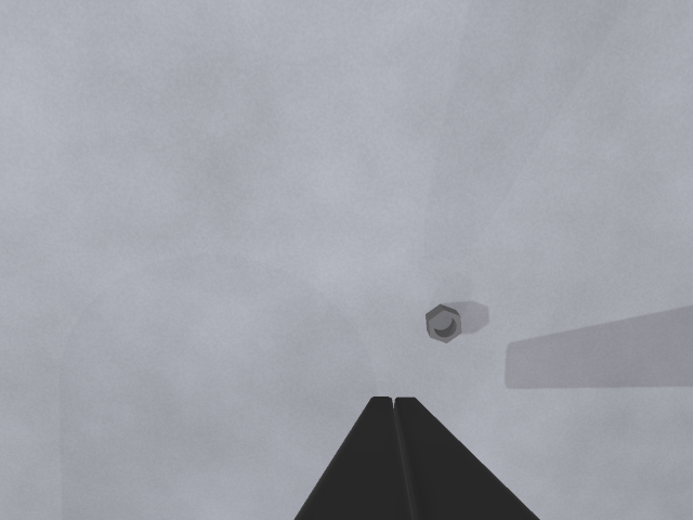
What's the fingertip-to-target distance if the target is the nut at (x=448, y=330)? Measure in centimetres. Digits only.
3.3
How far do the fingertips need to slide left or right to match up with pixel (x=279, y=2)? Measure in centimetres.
3.0 to the left
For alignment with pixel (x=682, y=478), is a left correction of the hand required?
No
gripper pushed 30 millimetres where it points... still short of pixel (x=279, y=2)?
No
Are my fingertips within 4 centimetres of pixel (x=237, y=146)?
No
